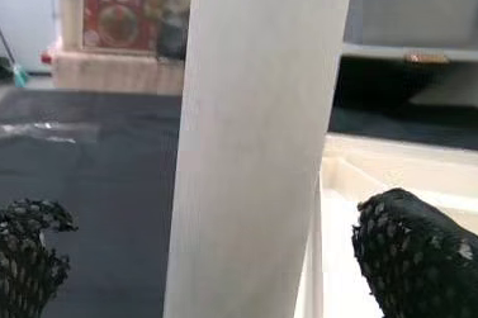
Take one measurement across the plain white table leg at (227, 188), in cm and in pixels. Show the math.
Real size ≈ 3.2 cm
Opposite edges: (175, 183), (314, 197)
Size in the image = √((314 - 175)² + (197 - 183)²) = 140 px
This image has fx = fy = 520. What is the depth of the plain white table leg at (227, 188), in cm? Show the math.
Depth = focal length · real size / size in the image = 520 · 3.2 / 140 = 11.9 cm
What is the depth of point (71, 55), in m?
1.18
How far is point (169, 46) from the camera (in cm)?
119.0
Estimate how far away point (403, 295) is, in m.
0.09
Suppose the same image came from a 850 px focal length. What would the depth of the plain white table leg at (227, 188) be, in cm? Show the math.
Depth = focal length · real size / size in the image = 850 · 3.2 / 140 = 19.4 cm
